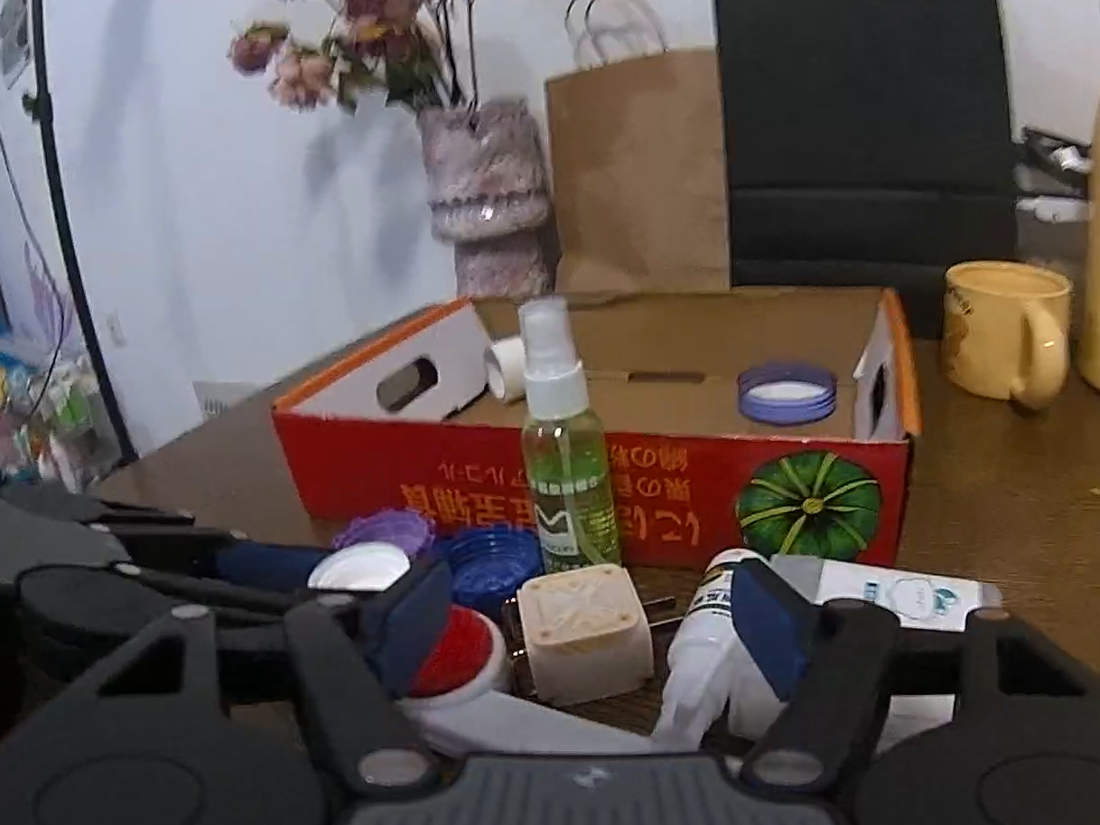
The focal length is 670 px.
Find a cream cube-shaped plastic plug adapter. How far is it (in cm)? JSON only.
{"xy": [588, 632], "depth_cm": 22.0}
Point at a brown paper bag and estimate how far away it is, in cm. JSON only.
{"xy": [638, 176], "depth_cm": 63.7}
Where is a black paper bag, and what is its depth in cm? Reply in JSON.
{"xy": [863, 122], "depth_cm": 48.5}
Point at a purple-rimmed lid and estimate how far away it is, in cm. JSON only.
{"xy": [787, 393], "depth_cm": 42.7}
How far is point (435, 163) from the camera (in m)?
0.666
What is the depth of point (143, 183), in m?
1.125
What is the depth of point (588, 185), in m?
0.679
